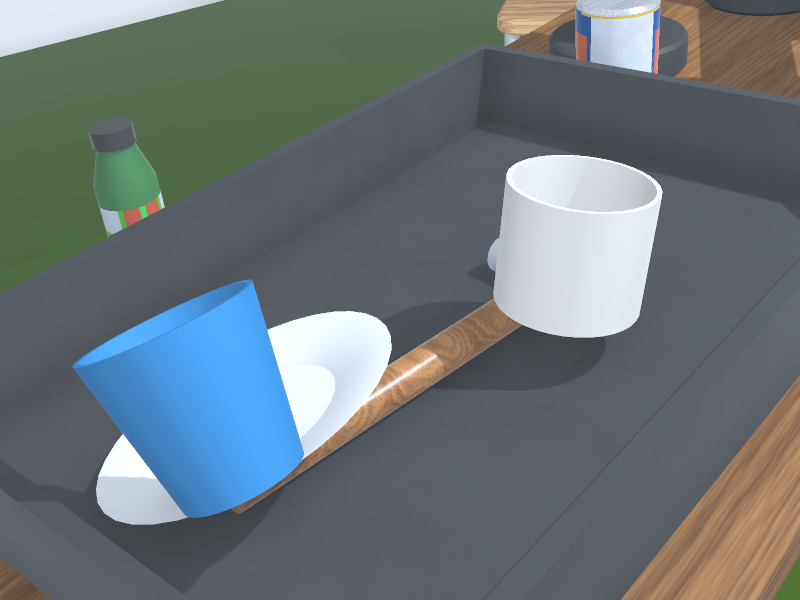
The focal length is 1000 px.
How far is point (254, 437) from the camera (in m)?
0.45
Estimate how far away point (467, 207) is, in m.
0.81
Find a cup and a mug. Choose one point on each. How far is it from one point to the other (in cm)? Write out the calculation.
Cup: pixel (200, 399), depth ≈ 43.4 cm
Mug: pixel (573, 248), depth ≈ 55.9 cm
Offset in the image plane ≈ 19.7 cm
Depth offset = 55.9 − 43.4 = 12.5 cm
Distance = √(offset in the image plane² + depth offset²) = √(19.7² + 12.5²) = 23.3 cm
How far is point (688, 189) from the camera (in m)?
0.80
